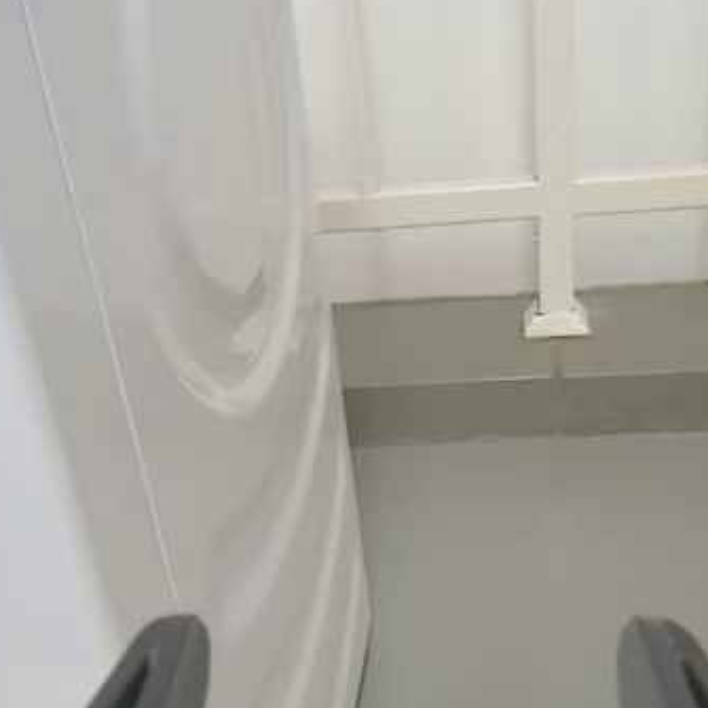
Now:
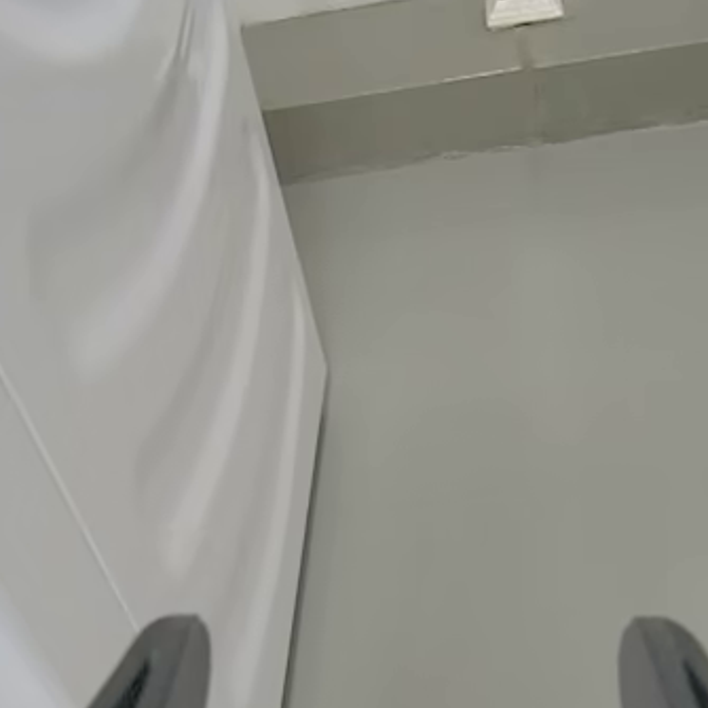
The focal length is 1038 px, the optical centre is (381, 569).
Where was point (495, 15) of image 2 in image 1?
[532, 328]
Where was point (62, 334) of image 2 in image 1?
[220, 610]
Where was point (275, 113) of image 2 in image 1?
[348, 392]
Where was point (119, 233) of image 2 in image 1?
[257, 528]
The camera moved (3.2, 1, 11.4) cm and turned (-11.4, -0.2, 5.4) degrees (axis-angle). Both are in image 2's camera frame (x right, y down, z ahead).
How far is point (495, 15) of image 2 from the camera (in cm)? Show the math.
Same point in image 1: (532, 328)
Lens distortion: small
With the camera's turn undone = (532, 328) rotated by (11.4, 0.2, -5.4) degrees = (511, 82)
Disparity in y = 82 - 15 = 67 px
Pixels from centre = 82 - 569 = -487 px
Depth = (focal length * move down - pixels from centre * move ahead) / disparity = (1038 * 1 - (-487) * 11.4) / 67 = (1038 - (-5551.8)) / 67 = 6589.8 / 67 = 98.4 cm
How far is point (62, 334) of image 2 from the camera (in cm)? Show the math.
Same point in image 1: (220, 610)
Lens distortion: small
With the camera's turn undone = (220, 610) rotated by (11.4, 0.2, -5.4) degrees = (217, 417)
Disparity in x = 217 - 62 = 155 px
Pixels from centre = 217 - 381 = -164 px
Depth = (focal length * move right - pixels from centre * move ahead) / disparity = (1038 * 3.2 - (-164) * 11.4) / 155 = (3321.6 - (-1869.6)) / 155 = 5191.2 / 155 = 33.5 cm
